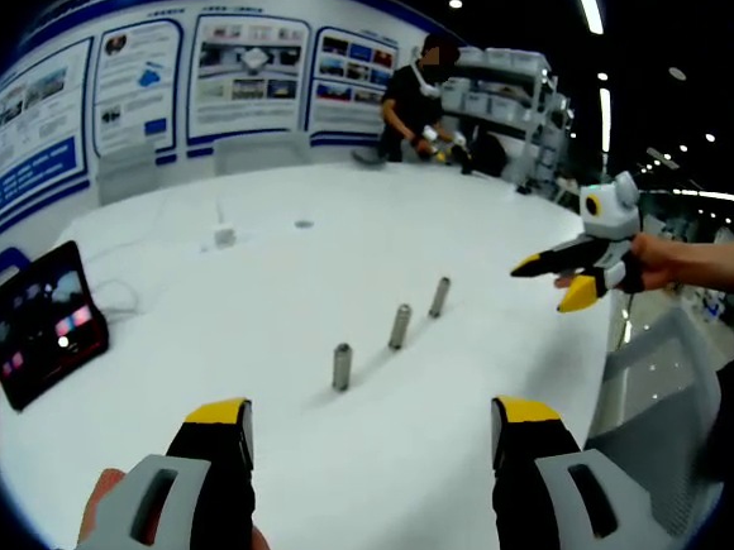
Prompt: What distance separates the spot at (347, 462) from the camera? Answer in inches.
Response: about 7.0 inches

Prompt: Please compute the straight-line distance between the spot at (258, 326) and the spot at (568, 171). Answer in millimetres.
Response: about 6294 millimetres

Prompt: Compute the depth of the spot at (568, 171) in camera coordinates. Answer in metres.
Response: about 4.187 metres

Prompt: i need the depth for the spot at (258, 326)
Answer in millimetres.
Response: about 291 millimetres

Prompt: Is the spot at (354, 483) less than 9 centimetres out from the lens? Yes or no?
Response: no

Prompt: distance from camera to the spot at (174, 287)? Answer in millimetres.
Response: about 320 millimetres

